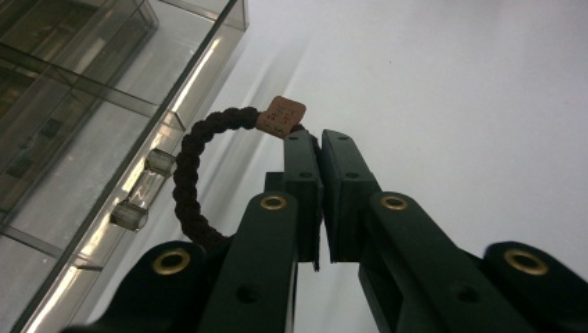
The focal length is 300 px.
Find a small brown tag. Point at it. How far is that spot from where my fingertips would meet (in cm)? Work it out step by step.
Where the fingertips would meet: at (320, 171), depth ≈ 11.2 cm
Small brown tag: at (282, 115), depth ≈ 10.4 cm
Ahead = object depth - fingertip depth = 10.4 - 11.2 = -0.8 cm
Right of the fingertips ≈ -1.4 cm
Down from the fingertips ≈ -1.9 cm
Total distance = √(ahead² + right² + down²) = √((-0.8)² + (-1.4)² + (-1.9)²) = 2.5 cm
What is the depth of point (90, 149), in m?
0.181
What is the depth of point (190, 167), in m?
0.099
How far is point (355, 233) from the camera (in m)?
0.082
